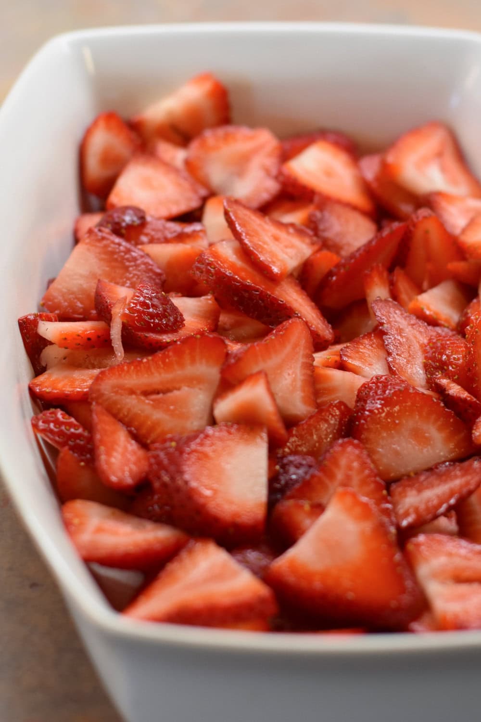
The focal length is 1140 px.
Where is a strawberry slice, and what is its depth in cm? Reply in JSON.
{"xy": [348, 568], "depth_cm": 25.6}
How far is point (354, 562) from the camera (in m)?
0.256
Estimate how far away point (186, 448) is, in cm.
27.4
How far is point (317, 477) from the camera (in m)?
0.279
